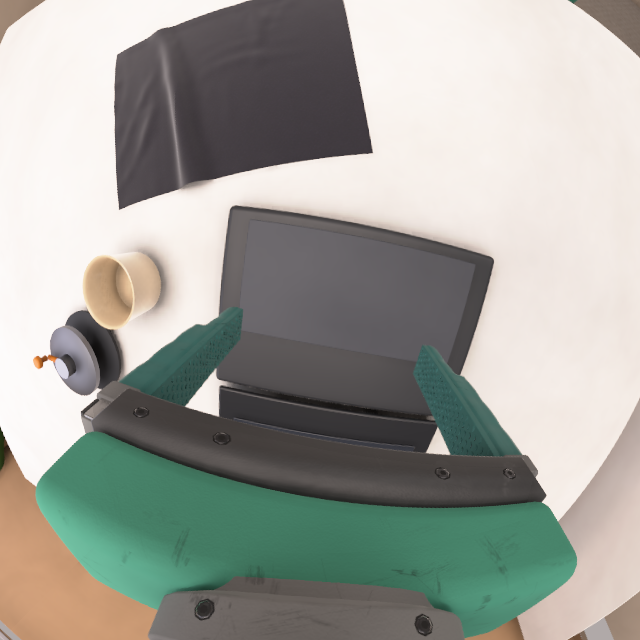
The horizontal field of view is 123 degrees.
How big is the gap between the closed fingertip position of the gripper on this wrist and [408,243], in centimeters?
18.7

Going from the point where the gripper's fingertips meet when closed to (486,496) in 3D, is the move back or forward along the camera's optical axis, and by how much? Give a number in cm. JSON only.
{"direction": "back", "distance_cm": 14.8}

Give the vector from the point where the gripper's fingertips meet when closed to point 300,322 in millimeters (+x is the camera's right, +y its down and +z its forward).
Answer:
(-31, -13, 154)

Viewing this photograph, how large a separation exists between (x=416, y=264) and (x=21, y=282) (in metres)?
0.752

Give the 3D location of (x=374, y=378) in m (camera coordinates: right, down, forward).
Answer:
(0.072, 0.077, 0.382)

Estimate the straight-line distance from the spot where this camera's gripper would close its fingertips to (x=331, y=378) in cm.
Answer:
18.8

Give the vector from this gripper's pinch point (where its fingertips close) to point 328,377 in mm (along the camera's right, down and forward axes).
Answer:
(4, 60, 178)

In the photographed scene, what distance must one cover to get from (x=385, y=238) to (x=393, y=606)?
1.105 feet

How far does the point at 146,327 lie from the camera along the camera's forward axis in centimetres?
40.6

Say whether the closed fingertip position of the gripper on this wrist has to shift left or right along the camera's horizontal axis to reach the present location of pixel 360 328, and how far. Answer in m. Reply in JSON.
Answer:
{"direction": "right", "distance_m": 0.042}

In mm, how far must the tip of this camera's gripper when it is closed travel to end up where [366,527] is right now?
161

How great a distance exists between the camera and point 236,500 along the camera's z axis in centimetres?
5.0

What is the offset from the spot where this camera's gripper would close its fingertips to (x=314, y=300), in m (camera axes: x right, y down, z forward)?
(-0.014, -0.039, 0.145)

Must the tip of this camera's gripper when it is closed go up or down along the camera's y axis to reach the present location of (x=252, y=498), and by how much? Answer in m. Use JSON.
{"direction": "down", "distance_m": 0.020}

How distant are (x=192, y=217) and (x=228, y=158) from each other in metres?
0.091

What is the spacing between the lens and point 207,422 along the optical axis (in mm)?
72

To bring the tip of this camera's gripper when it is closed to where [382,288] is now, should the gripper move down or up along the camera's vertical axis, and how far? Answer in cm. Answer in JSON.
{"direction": "up", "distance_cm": 5.3}

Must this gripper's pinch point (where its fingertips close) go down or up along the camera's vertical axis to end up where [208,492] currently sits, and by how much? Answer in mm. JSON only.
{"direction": "down", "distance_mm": 19}

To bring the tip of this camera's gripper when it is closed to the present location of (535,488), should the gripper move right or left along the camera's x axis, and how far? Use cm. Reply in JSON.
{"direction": "right", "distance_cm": 5.6}

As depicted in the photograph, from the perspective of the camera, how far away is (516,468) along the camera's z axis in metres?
0.070
